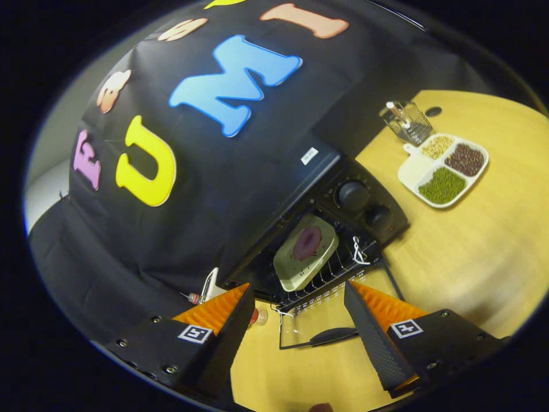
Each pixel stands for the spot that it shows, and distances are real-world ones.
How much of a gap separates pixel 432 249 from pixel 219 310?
0.886 ft

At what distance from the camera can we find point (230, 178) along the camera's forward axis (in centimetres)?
58.6

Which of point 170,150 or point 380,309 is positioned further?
point 170,150

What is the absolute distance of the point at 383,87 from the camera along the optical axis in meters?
0.365

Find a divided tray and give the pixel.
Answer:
[442,170]

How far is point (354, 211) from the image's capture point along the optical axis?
21.5 centimetres

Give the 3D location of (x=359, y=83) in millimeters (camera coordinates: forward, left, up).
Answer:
(369, -228, 406)

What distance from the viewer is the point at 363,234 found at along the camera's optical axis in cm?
23.5

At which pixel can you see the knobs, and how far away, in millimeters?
(352, 196), 196 millimeters

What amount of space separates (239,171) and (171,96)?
1.268 ft

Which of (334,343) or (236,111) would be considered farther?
(236,111)

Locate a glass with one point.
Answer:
[407, 122]

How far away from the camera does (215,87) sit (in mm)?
404

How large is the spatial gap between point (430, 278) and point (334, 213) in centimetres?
17.5

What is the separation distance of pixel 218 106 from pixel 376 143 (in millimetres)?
482

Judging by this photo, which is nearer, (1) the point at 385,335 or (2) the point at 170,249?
(1) the point at 385,335

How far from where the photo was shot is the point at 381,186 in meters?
0.198

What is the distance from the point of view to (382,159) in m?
0.394

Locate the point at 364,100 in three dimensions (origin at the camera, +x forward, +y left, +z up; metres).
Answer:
(0.402, -0.249, 0.352)

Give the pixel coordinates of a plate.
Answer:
[297, 272]

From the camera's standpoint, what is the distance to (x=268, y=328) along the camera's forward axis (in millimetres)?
393
